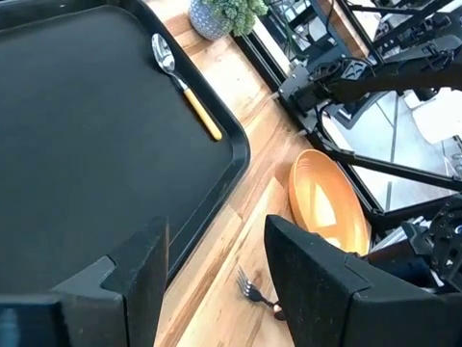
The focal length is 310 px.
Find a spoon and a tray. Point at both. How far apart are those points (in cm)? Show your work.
Spoon: at (164, 56), depth: about 49.8 cm
Tray: at (50, 148), depth: about 34.2 cm
Gap across the image: about 19.6 cm
Depth gap = 49.8 - 34.2 = 15.6 cm
Straight-line distance = sqrt(gap across the image^2 + depth gap^2) = sqrt(19.6^2 + 15.6^2) = 25.1 cm
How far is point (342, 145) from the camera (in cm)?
83.2
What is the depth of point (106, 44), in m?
0.450
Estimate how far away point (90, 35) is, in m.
0.438
